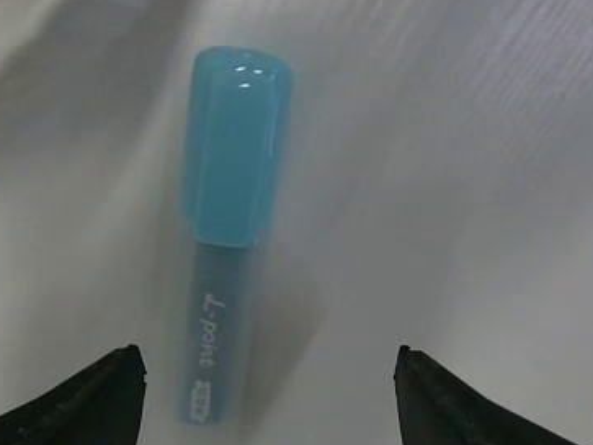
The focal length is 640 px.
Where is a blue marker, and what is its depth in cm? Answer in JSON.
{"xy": [242, 85], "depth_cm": 14.6}
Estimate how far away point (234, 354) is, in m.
0.177
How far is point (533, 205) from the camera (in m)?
0.173
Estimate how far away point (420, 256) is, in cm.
17.6
